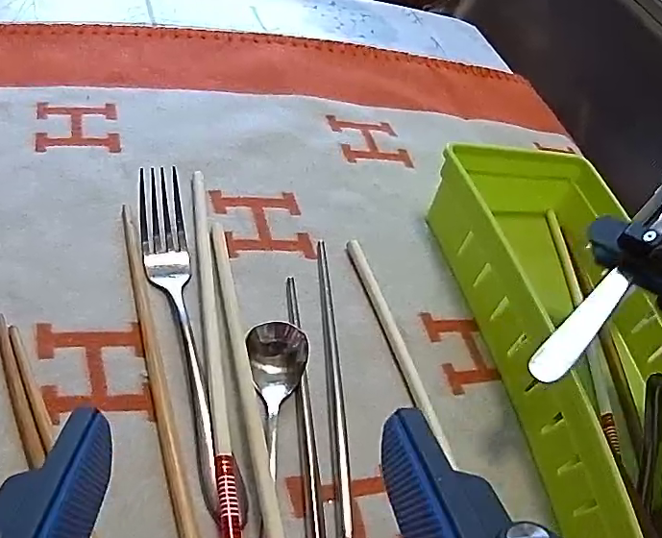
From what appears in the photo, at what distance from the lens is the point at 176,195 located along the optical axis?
28.4cm

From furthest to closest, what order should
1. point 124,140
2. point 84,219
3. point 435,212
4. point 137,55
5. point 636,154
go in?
point 636,154 → point 137,55 → point 435,212 → point 124,140 → point 84,219

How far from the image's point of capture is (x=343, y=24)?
1.541ft

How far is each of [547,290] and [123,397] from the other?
0.239 m

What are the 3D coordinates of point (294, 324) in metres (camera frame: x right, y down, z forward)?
(-0.016, 0.024, 0.257)

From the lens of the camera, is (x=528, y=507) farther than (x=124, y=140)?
No

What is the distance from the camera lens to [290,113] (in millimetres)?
355

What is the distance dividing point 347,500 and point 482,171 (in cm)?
19.9

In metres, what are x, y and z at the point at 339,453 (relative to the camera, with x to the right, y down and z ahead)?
(0.005, 0.072, 0.223)

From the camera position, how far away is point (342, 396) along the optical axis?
9.49 inches

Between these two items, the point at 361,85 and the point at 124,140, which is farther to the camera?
the point at 361,85

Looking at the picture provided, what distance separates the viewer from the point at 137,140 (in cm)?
30.1

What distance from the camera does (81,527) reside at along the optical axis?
0.304 ft

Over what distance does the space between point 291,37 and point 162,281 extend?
247 mm

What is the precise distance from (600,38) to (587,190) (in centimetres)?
54.3

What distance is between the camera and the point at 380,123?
1.244ft

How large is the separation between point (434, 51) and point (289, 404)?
0.370m

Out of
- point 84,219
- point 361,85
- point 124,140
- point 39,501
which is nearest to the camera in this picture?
point 39,501

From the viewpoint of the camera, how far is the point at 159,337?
9.18 inches

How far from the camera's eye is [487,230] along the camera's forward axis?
0.910ft

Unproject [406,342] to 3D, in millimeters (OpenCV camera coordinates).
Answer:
(36, 34, 272)

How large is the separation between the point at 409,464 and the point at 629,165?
756 mm

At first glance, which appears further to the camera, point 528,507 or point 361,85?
point 361,85
